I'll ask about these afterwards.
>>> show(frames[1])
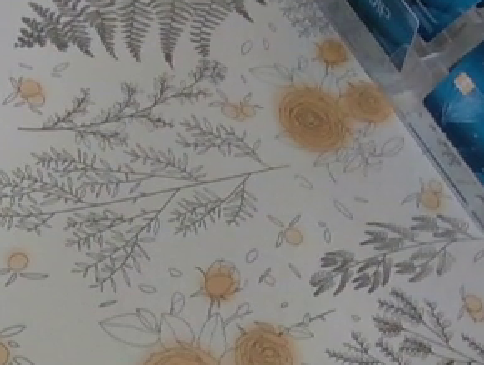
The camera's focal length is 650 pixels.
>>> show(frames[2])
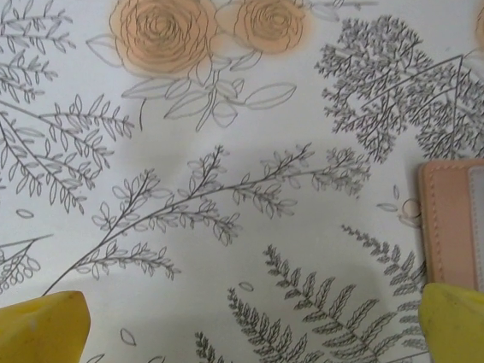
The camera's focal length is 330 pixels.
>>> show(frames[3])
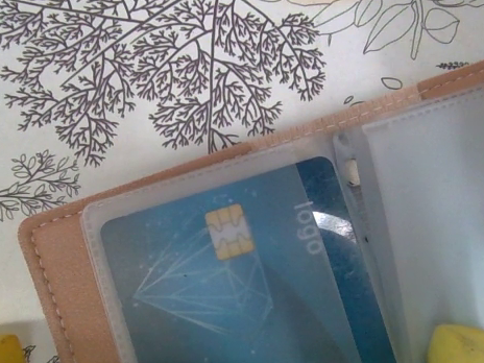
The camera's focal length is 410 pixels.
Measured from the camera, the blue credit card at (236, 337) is 8.7cm away.
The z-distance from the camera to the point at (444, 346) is 8.9cm.
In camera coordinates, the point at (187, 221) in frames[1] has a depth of 30.9cm.
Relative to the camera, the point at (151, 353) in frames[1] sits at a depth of 26.9cm.
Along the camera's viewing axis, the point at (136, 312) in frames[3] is 8.8cm out.
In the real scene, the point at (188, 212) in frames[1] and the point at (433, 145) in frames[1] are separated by 15.9cm, point to point.
